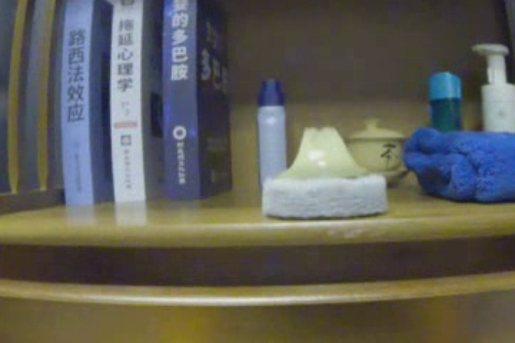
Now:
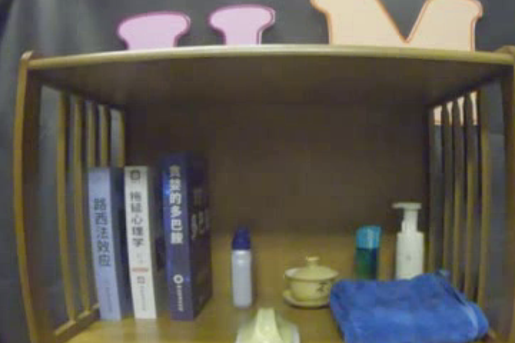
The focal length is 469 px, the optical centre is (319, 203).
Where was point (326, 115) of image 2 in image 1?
out of view
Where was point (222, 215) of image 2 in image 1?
[245, 80]
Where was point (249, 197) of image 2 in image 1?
[281, 64]
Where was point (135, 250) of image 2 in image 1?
[120, 97]
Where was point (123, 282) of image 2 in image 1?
[100, 144]
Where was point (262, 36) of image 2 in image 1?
out of view
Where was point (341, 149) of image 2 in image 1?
[396, 0]
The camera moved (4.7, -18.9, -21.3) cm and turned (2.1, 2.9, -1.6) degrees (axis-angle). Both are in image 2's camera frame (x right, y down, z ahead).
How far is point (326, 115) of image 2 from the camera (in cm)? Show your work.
Match in image 1: out of view, so can't triangulate
Estimated depth ≈ 81.0 cm
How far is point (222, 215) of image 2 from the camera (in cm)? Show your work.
Match in image 1: (245, 80)
Lens distortion: too large to triangulate
Estimated depth ≈ 80.3 cm
